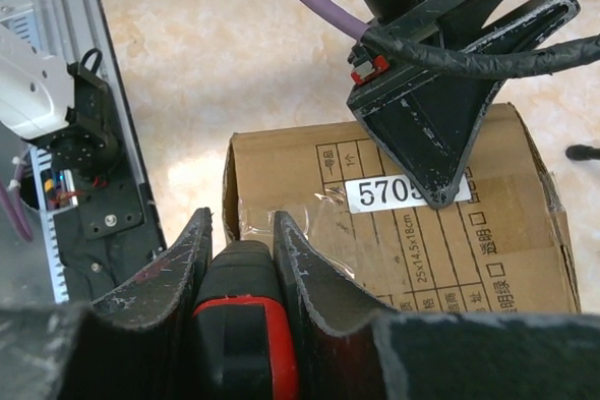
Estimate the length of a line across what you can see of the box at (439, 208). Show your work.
Real size ≈ 19.5 cm
Opposite edges: (224, 208), (562, 208)
Size in the image = 562 − 224 = 338 px
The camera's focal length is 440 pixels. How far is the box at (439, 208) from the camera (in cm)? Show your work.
Depth = focal length × real size ÷ size in the image = 440 × 19.5 ÷ 338 = 25.4 cm
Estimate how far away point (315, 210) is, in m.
0.256
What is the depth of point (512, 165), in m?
0.258
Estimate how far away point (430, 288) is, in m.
0.233
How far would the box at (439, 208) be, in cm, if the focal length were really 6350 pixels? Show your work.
Depth = focal length × real size ÷ size in the image = 6350 × 19.5 ÷ 338 = 366.3 cm
